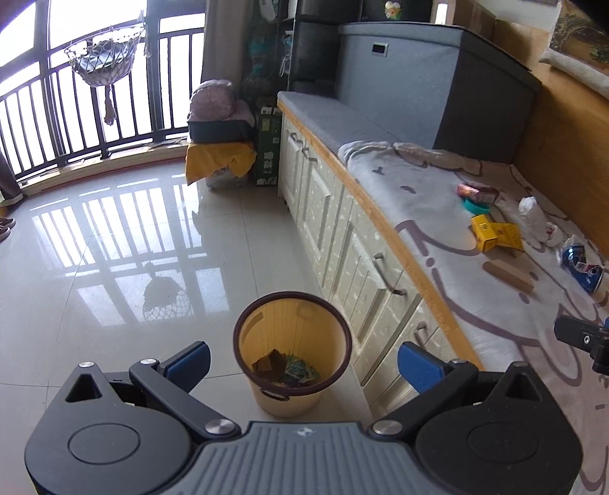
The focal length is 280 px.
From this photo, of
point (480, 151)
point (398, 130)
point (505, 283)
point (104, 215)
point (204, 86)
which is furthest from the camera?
point (104, 215)

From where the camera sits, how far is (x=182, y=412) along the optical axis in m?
0.06

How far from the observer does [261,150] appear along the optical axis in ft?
4.34

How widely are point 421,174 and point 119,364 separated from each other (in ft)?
3.15

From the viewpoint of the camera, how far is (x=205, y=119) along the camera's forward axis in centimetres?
111.1

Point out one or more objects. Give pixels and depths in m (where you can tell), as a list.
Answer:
- yellow waste bin [292, 305]: 0.665 m
- balcony railing [46, 114]
- hanging net basket [105, 63]

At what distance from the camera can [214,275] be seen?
3.329ft

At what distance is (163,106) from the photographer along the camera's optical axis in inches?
57.62

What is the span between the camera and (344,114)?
82.9cm

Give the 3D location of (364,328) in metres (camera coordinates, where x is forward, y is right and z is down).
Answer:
(0.648, 0.140, 0.118)

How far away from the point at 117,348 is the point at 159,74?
64.84 inches

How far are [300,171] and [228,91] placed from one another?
2.102 feet

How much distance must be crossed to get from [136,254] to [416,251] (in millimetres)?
1106

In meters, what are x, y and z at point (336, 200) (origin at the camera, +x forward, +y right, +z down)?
(0.708, 0.084, -0.200)

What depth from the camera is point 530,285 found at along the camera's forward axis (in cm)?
30.5

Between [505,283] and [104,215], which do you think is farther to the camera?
[104,215]

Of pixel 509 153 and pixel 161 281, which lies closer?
pixel 509 153

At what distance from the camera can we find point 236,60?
123.3 centimetres
